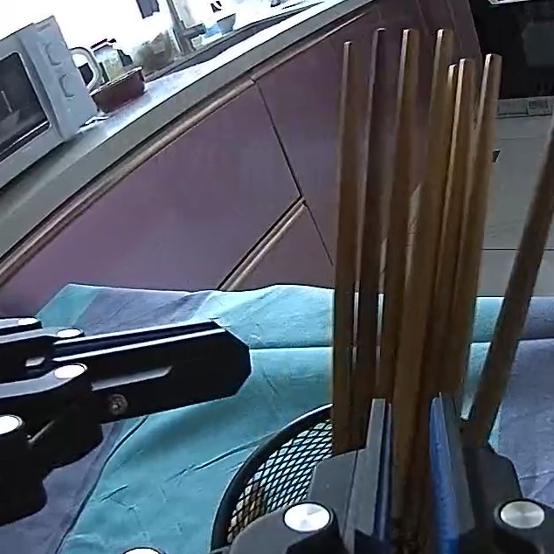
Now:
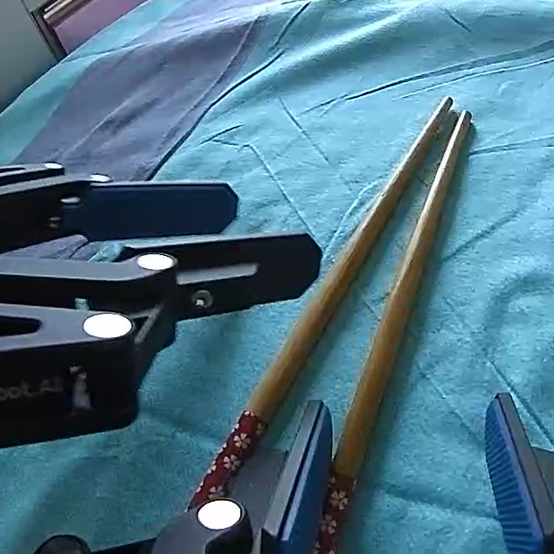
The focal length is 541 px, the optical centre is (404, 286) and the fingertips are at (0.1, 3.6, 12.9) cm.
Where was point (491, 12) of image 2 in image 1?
[296, 374]
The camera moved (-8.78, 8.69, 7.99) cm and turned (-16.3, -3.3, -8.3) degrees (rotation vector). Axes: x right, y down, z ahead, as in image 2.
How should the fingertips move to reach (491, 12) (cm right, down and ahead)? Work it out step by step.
In image 1: (296, 374)
Lens distortion: too large to triangulate
Depth ≈ 23.8 cm
Right of the camera ≈ 4.3 cm
Down from the camera ≈ -13.4 cm
Offset = (right, down, depth) - fingertips = (4.3, -13.4, 23.8) - (0.1, 3.6, 12.9) = (4.2, -17.0, 10.9) cm
Between the fingers? no
